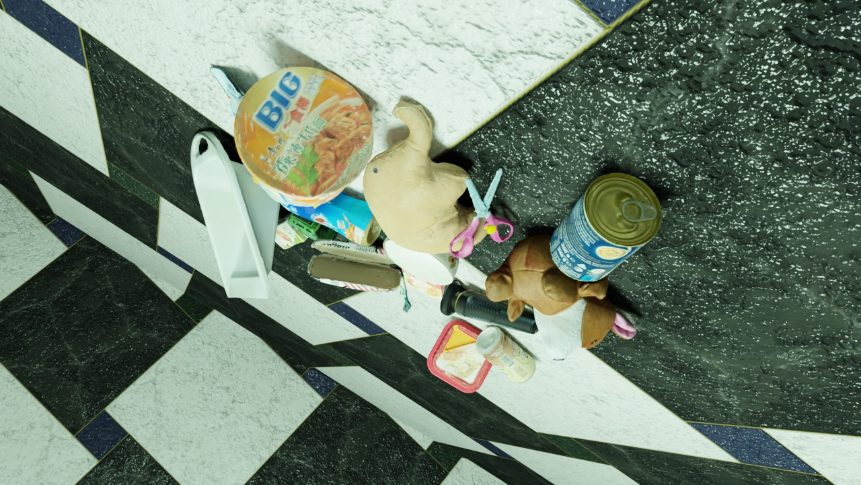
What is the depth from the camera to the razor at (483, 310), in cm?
101.0
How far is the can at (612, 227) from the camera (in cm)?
62.2
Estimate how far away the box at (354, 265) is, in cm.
105.8
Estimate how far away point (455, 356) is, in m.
1.165
